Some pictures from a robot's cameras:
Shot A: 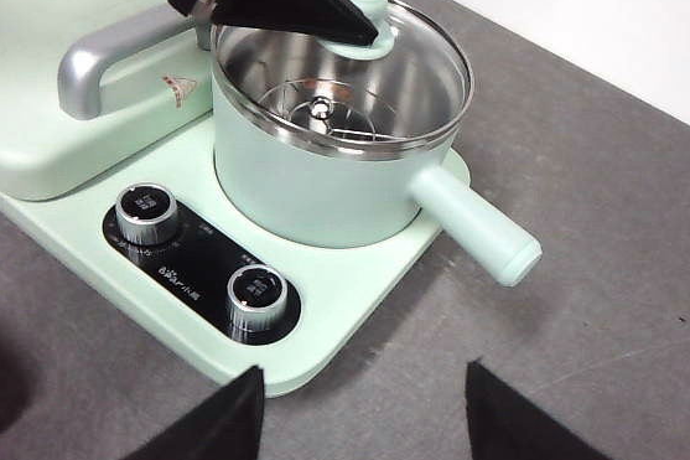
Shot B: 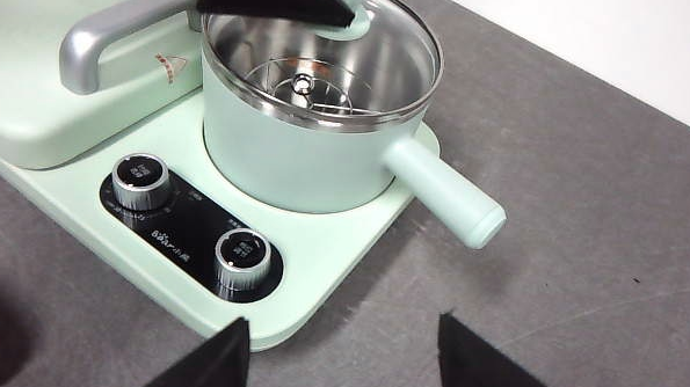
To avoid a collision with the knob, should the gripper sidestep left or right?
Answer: Right
